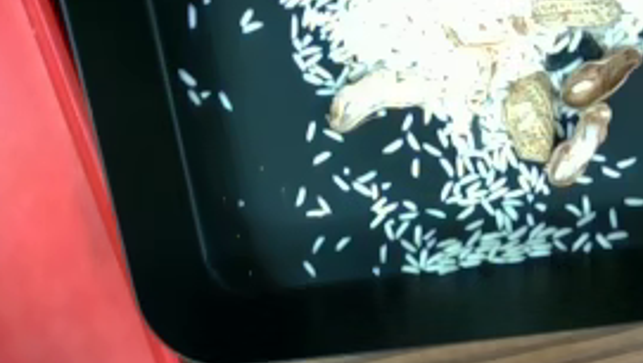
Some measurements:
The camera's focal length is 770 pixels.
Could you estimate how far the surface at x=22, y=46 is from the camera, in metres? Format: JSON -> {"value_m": 0.255}
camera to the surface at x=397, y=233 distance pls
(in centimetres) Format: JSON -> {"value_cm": 24.9}
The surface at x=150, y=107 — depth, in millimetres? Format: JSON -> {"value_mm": 241}
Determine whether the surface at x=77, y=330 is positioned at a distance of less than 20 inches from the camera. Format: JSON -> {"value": true}
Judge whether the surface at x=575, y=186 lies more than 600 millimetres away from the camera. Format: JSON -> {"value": false}
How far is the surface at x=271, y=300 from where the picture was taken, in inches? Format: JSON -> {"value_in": 10.1}
